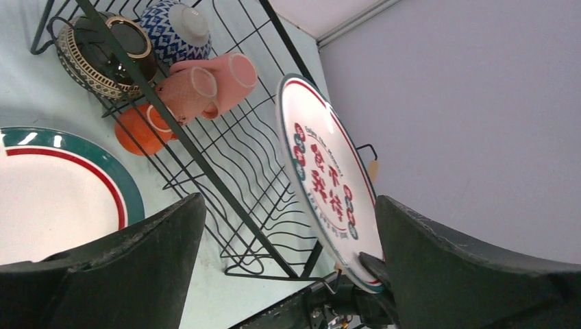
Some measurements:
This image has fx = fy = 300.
Question: If you faced the camera, which of your ears, left or right, would be nearer to the orange cup @ x=136, y=127?
Answer: Right

Question: If the goal is to get the blue patterned bowl @ x=175, y=27 farther from the photo's vertical midline, should I tap its left or right side?
Answer: Right

